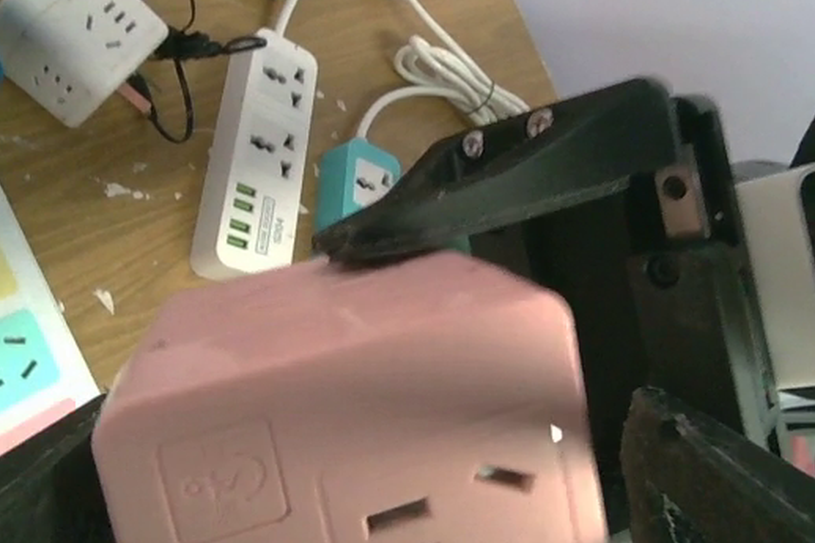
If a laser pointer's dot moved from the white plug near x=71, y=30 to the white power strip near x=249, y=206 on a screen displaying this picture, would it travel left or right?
right
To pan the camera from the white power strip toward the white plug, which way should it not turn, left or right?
right
